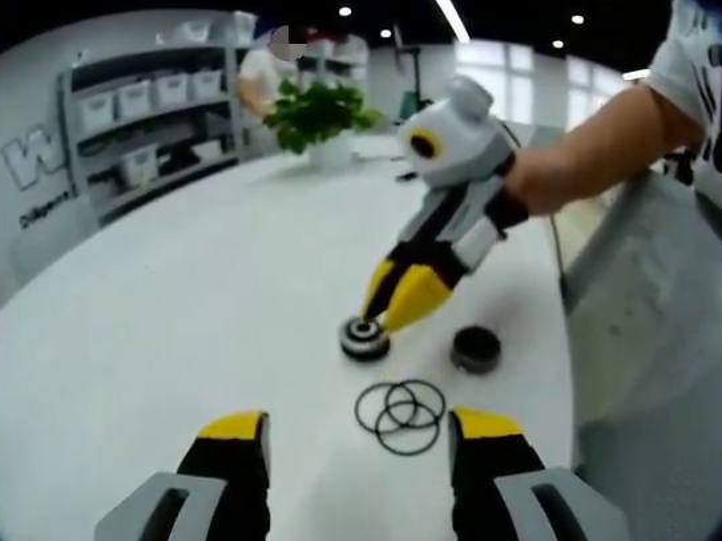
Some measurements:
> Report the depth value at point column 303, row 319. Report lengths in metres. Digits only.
0.27
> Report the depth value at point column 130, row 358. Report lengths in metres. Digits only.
0.22
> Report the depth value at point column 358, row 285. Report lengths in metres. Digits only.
0.31
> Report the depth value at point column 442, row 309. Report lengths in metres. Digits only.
0.27
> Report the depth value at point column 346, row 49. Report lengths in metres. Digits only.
3.25
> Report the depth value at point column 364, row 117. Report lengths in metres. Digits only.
0.76
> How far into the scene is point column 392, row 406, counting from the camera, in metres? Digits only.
0.18
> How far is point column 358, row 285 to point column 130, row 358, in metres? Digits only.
0.27
